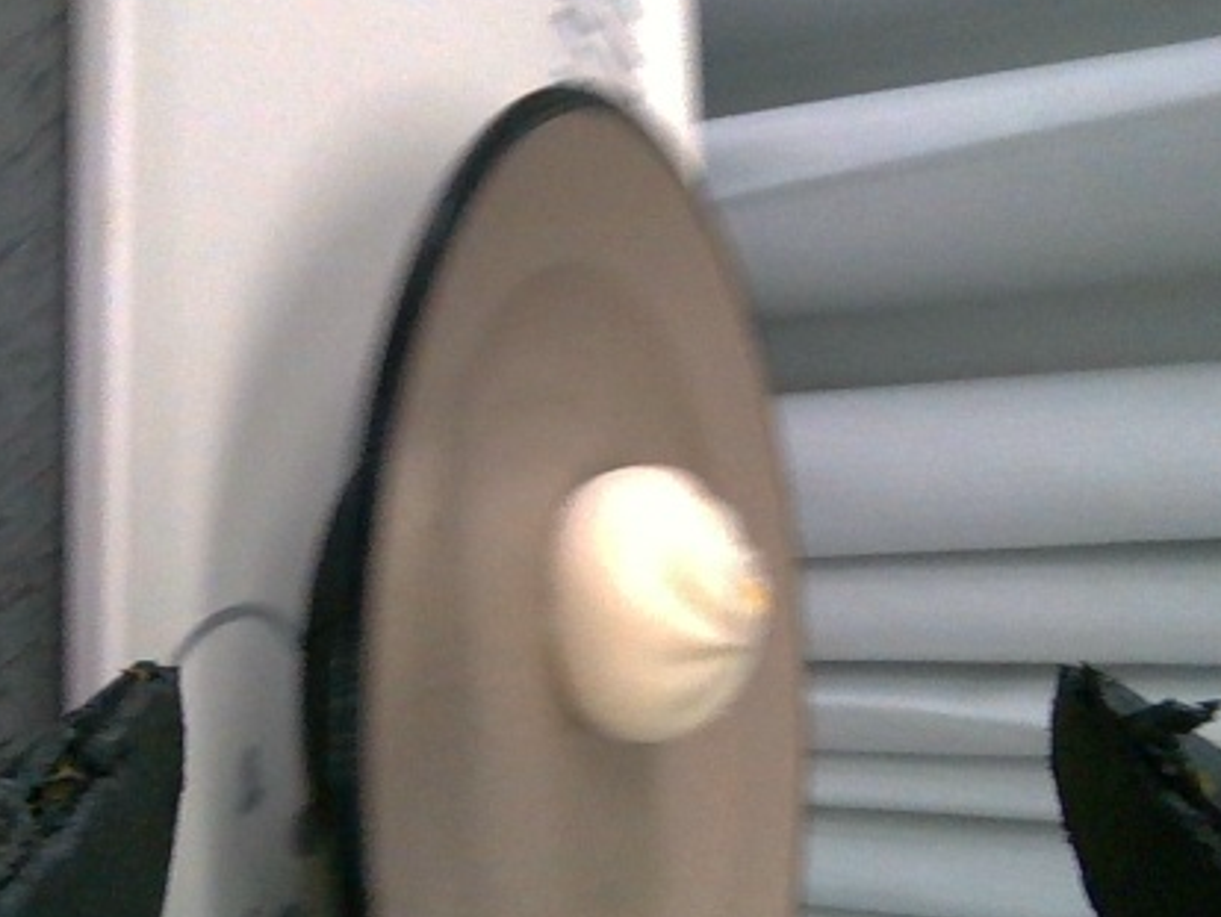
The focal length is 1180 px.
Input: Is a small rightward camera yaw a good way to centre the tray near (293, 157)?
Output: no
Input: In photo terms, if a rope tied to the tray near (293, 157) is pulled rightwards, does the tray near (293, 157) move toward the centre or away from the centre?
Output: toward the centre
